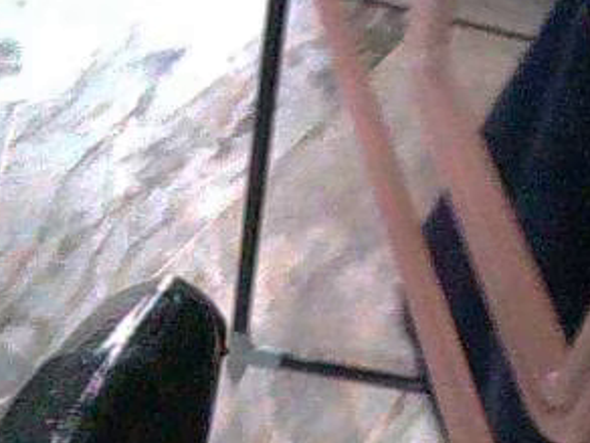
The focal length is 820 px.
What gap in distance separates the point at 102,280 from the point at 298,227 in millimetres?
225

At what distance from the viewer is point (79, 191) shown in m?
0.987

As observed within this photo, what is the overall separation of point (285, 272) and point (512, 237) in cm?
79.0

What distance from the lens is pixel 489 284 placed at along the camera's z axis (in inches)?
6.07

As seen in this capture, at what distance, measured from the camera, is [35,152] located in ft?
3.335

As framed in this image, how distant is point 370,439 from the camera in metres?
0.821

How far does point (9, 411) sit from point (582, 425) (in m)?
0.078

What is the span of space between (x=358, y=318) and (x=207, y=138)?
0.307m

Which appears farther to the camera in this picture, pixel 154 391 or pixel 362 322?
pixel 362 322

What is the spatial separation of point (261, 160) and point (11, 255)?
13.81 inches

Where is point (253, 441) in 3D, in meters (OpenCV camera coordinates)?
(-0.040, 0.220, 0.814)

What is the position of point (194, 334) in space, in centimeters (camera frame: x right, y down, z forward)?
(-1.1, 1.3, 9.2)

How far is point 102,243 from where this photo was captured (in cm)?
94.6

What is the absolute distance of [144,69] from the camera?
43.82 inches

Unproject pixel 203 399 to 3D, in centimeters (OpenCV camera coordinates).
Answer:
(-1.0, 2.0, 9.4)

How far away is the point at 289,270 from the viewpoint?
3.086ft

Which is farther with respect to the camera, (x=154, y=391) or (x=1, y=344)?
(x=1, y=344)

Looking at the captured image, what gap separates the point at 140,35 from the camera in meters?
1.151

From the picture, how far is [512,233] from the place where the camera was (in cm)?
15.3
